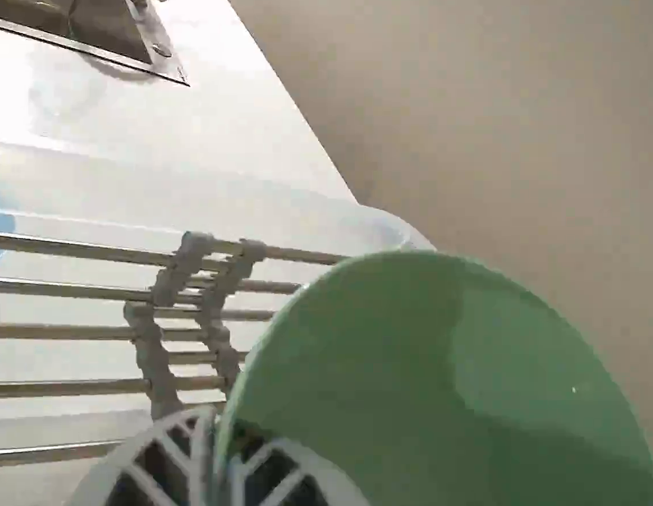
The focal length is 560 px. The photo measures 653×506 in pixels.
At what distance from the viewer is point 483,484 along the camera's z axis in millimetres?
187

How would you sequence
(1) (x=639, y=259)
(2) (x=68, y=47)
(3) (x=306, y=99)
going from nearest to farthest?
(2) (x=68, y=47), (1) (x=639, y=259), (3) (x=306, y=99)

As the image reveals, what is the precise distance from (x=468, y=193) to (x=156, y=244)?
895mm

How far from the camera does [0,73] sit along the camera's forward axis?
2.055 ft

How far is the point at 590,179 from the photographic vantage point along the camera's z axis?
951 millimetres

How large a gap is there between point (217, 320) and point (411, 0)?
1.06 meters

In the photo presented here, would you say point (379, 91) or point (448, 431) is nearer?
point (448, 431)

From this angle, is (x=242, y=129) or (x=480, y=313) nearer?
(x=480, y=313)

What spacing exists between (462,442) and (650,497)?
59 millimetres

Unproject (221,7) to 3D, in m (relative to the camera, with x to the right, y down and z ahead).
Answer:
(-0.236, -0.585, 1.286)

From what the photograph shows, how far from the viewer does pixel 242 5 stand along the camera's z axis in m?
1.59

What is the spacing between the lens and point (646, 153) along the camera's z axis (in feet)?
2.93

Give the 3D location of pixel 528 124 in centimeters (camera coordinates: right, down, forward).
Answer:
(36.2, -22.8, 102.5)

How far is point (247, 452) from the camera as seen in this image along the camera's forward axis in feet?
0.34

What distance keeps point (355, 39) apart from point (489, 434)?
4.060 feet

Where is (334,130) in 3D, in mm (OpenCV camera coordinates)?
(26, -288, 1332)

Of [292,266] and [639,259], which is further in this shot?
[639,259]

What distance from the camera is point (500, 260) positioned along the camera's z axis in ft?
3.45

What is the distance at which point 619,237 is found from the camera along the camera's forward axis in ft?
3.02

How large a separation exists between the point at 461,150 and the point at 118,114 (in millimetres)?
666

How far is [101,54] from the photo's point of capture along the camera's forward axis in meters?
0.80

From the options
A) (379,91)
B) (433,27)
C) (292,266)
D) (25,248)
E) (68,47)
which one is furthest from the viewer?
(379,91)

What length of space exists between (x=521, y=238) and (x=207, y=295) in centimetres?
81.4
